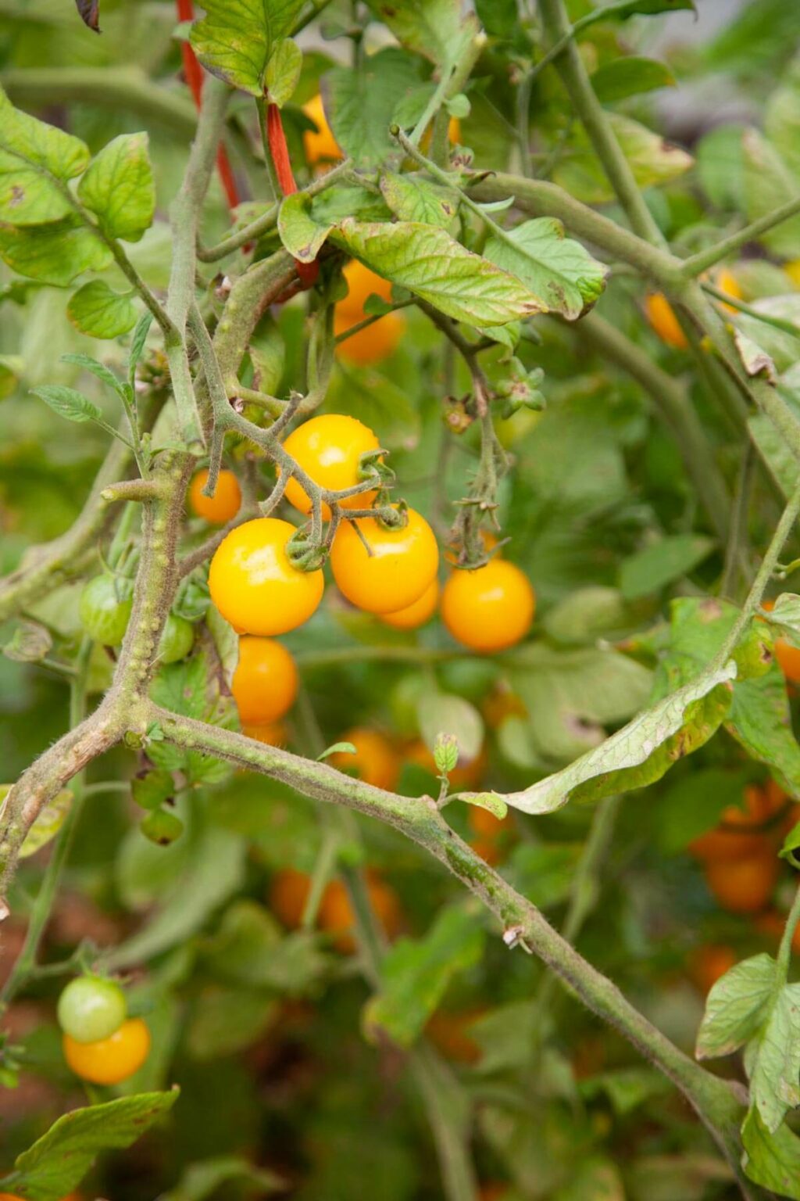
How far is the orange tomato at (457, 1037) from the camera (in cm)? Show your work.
Endpoints: (436, 1013), (474, 1063)
Real size: about 2.1 cm
Size in the image = sqrt((474 - 436)^2 + (1063 - 1013)^2) = 63 px
Focal length: about 3330 px
Distance = focal length * real size / size in the image = 3330 * 2.1 / 63 = 111.0 cm
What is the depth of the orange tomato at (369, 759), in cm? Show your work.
Endpoints: (332, 755), (395, 787)
Real size: about 2.3 cm
Size in the image = sqrt((395 - 332)^2 + (787 - 755)^2) = 71 px
Distance = focal length * real size / size in the image = 3330 * 2.3 / 71 = 107.9 cm
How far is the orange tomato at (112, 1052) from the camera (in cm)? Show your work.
Endpoints: (65, 1057), (151, 1037)
Real size: about 2.1 cm
Size in the image = sqrt((151 - 65)^2 + (1057 - 1037)^2) = 88 px
Distance = focal length * real size / size in the image = 3330 * 2.1 / 88 = 79.5 cm
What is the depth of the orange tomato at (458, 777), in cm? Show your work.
Endpoints: (401, 758), (482, 773)
Real size: about 2.7 cm
Size in the image = sqrt((482 - 401)^2 + (773 - 758)^2) = 82 px
Distance = focal length * real size / size in the image = 3330 * 2.7 / 82 = 109.6 cm
